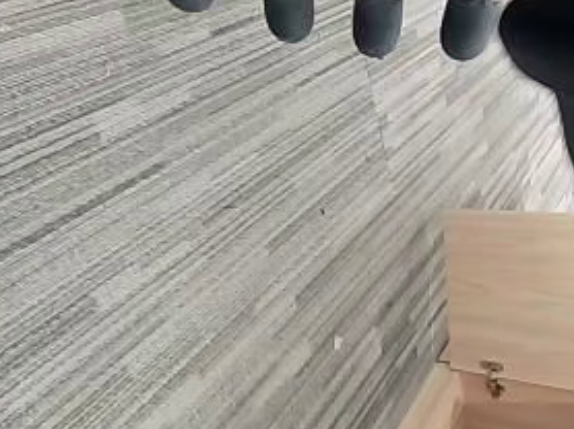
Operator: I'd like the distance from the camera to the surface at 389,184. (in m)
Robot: Approx. 1.350 metres
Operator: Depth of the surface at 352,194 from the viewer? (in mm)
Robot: Approx. 1238 millimetres
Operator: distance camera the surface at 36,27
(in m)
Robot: Approx. 0.725 metres
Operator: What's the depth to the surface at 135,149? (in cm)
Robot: Approx. 82.8 centimetres
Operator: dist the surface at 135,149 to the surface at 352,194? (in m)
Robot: Approx. 0.520 metres
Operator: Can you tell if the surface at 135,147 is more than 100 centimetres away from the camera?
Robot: Nope
